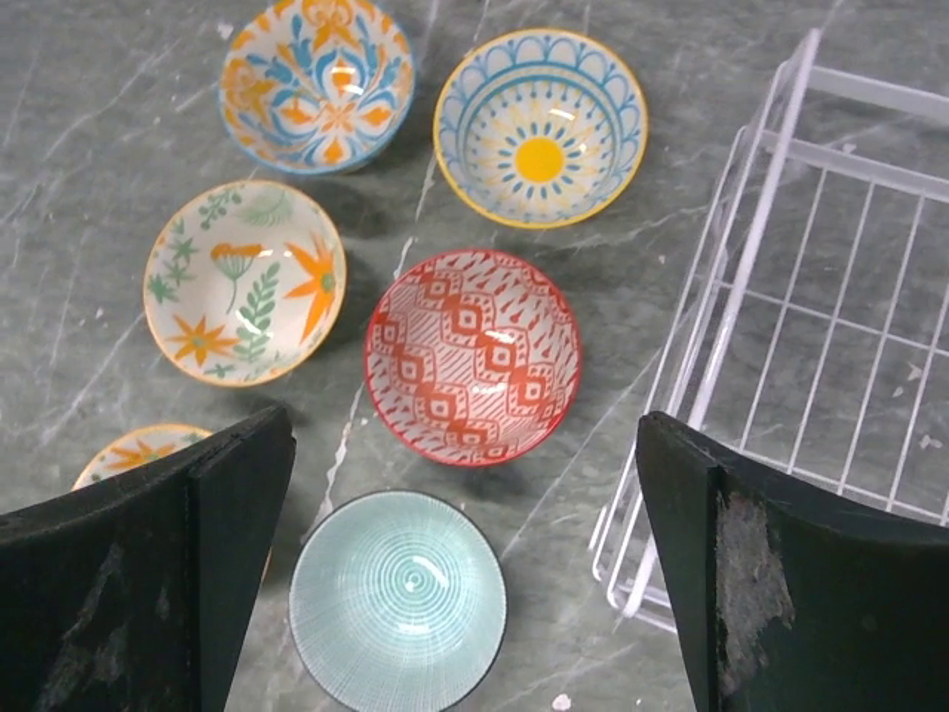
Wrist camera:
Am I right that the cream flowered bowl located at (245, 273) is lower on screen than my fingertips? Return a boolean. False
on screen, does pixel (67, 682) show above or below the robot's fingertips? Below
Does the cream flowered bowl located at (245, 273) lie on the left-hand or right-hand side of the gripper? Left
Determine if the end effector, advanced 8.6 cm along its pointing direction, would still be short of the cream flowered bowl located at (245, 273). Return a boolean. True
